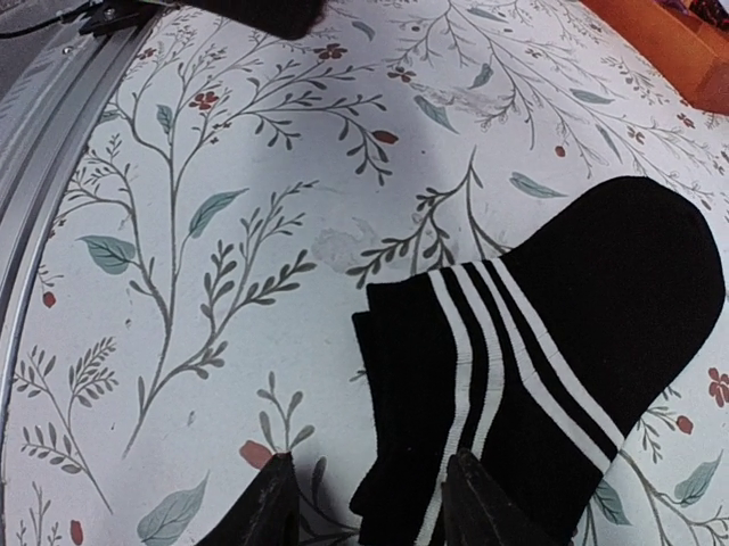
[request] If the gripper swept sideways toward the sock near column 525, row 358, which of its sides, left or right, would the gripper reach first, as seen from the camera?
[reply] Left.
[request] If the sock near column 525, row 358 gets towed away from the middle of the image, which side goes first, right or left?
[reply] Right.
